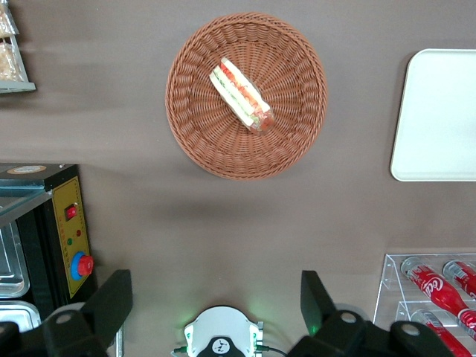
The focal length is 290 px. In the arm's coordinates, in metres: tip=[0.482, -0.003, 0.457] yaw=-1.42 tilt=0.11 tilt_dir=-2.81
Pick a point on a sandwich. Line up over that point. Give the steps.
Sandwich: at (239, 96)
Going straight down, the gripper lands at: (228, 149)
Offset right in the picture ≈ 0.023 m
Offset up in the picture ≈ 0.103 m
Picture right, in the arm's axes = (cos(yaw), sin(yaw)) = (cos(-1.42), sin(-1.42)) = (0.150, -0.989)
Picture up, in the arm's axes = (-sin(yaw), cos(yaw)) = (0.989, 0.150)
Move = offset right × picture right + offset up × picture up = 0.023 × (0.150, -0.989) + 0.103 × (0.989, 0.150) = (0.105, -0.007) m
Goal = tip + move = (0.482, -0.003) + (0.105, -0.007) = (0.587, -0.010) m
Distance to move = √(0.105² + (-0.007)²) = 0.105 m
Lined up already (within 0.02 m)? 0.105 ≥ 0.02, so no
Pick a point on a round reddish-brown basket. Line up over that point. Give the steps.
Round reddish-brown basket: at (297, 134)
Going straight down, the gripper lands at: (228, 149)
Offset right in the picture ≈ 0.137 m
Offset up in the picture ≈ 0.031 m
Picture right, in the arm's axes = (cos(yaw), sin(yaw)) = (cos(-1.42), sin(-1.42)) = (0.150, -0.989)
Picture up, in the arm's axes = (-sin(yaw), cos(yaw)) = (0.989, 0.150)
Move = offset right × picture right + offset up × picture up = 0.137 × (0.150, -0.989) + 0.031 × (0.989, 0.150) = (0.051, -0.131) m
Goal = tip + move = (0.482, -0.003) + (0.051, -0.131) = (0.533, -0.134) m
Distance to move = √(0.051² + (-0.131)²) = 0.141 m
Lined up already (within 0.02 m)? 0.141 ≥ 0.02, so no
